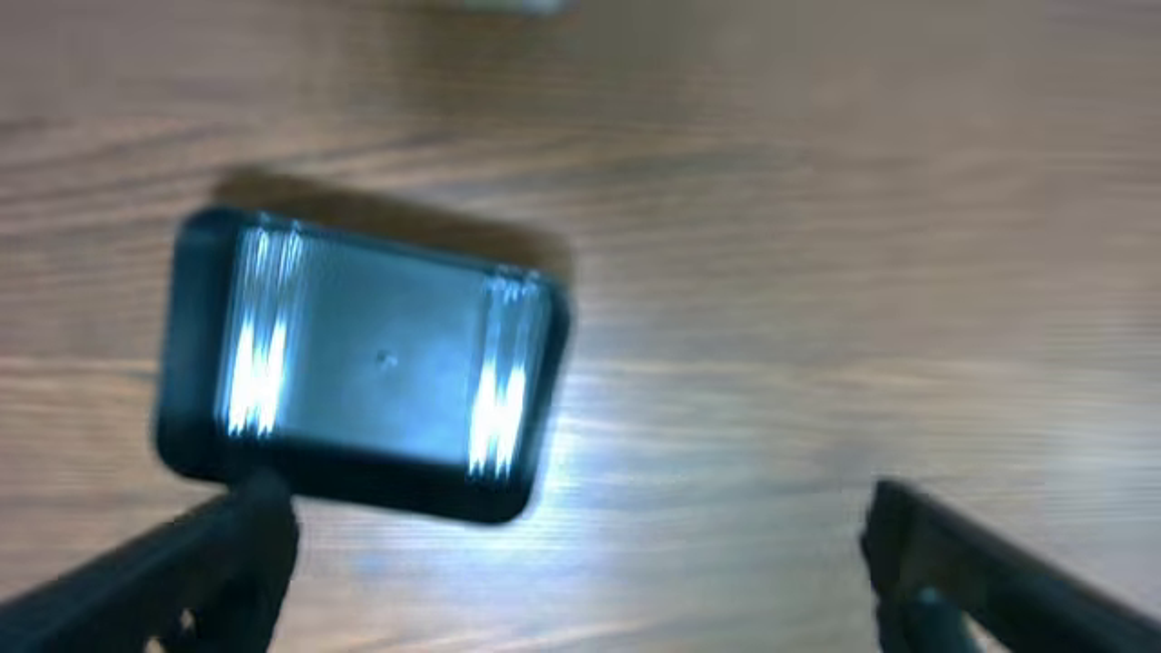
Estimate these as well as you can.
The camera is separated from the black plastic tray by 31.7 centimeters.
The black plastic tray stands 3.8 centimeters high.
